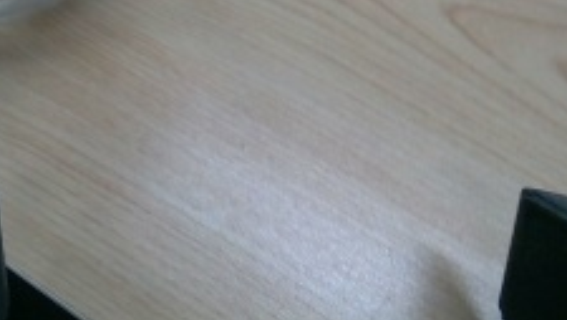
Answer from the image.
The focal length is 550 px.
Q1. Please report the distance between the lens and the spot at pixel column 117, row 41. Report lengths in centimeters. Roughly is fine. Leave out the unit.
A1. 13

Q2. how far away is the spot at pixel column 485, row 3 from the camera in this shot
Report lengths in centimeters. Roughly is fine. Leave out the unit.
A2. 15

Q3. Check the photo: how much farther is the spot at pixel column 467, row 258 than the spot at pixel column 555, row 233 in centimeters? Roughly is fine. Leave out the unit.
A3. 3

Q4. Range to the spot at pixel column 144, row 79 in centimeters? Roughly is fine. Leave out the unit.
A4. 13

